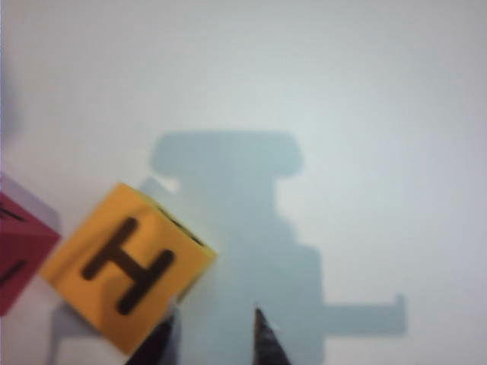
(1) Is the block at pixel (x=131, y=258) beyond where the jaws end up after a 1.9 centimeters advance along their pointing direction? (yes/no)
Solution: yes
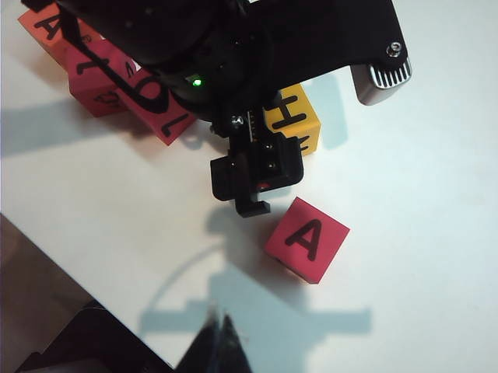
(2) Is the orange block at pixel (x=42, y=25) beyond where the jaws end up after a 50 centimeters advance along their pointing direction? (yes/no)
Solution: no
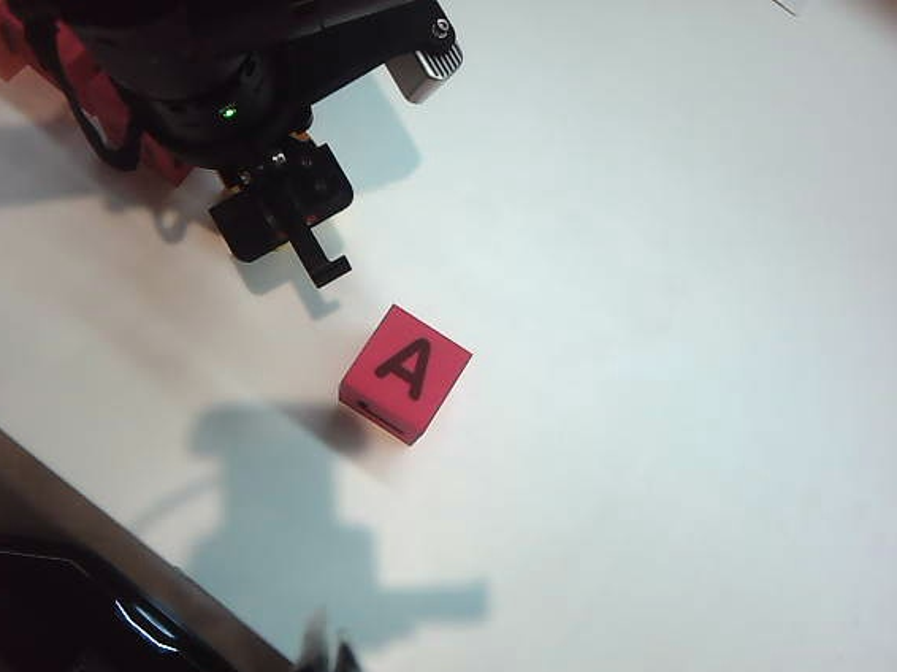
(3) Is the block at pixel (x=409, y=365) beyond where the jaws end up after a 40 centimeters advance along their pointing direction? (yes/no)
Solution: no
